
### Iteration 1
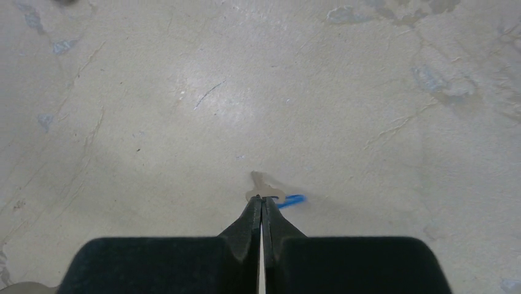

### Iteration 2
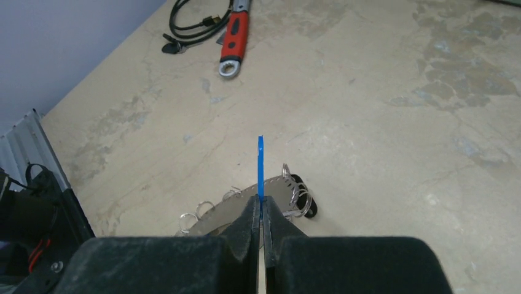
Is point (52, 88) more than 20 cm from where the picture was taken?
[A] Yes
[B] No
A
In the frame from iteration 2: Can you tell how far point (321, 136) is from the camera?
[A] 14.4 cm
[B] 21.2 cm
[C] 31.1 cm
C
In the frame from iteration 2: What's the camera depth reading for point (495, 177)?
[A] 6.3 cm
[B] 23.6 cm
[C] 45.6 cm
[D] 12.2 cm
B
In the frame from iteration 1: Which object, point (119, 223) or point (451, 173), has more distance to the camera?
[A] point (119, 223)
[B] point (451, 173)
A
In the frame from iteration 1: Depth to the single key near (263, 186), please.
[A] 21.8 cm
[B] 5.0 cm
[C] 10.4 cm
A
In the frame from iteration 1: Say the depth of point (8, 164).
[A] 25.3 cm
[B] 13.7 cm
A
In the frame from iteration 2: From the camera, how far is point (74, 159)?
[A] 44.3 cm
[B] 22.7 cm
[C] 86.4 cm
A
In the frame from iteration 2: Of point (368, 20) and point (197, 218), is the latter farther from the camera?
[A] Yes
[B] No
B
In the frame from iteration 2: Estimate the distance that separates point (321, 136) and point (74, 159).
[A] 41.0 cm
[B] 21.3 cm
A
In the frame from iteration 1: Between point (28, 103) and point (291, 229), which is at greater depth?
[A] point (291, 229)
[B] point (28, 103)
B
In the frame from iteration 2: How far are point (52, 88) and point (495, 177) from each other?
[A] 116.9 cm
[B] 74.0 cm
B
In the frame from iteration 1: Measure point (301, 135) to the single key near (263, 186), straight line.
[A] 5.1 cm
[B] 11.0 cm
A
